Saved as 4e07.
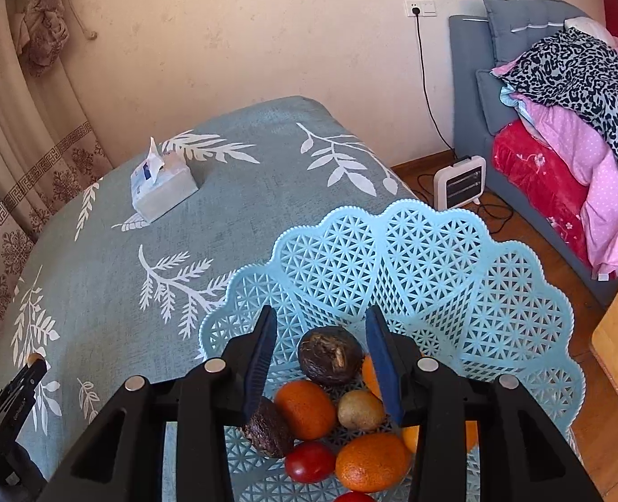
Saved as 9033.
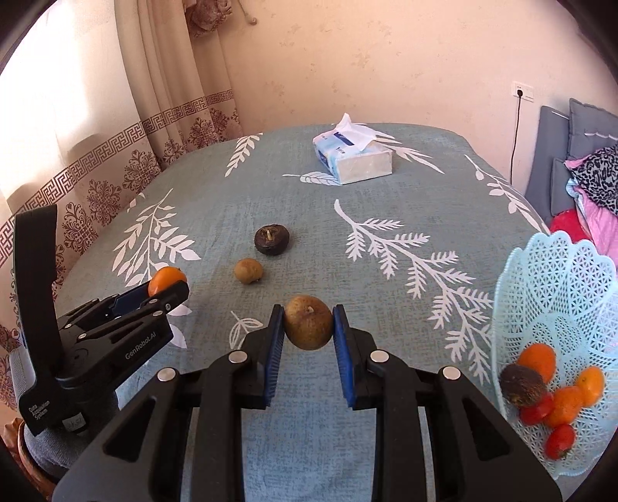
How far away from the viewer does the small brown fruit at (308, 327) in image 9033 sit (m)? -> 0.111 metres
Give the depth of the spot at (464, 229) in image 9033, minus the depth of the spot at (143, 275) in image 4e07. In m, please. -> -0.043 metres
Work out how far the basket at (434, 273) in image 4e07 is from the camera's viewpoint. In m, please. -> 0.168 metres
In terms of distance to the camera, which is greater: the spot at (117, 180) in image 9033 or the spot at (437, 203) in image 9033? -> the spot at (117, 180) in image 9033
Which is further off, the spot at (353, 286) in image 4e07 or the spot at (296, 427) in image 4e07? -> the spot at (353, 286) in image 4e07
